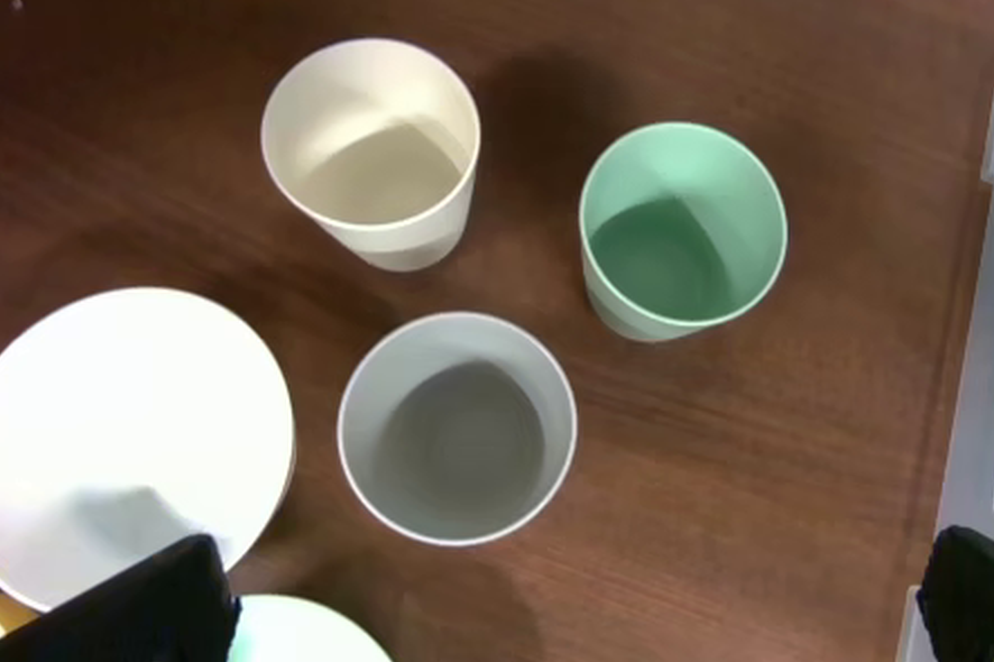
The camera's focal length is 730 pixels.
Ignoring sideways offset, the white plate @ (126, 423) is ahead of the fingertips along the approach axis by 18.6 centimetres.
Measured sideways from the fingers, the position of the mint cup is 4.3 centimetres to the right.
The white plate @ (126, 423) lies to the gripper's left.
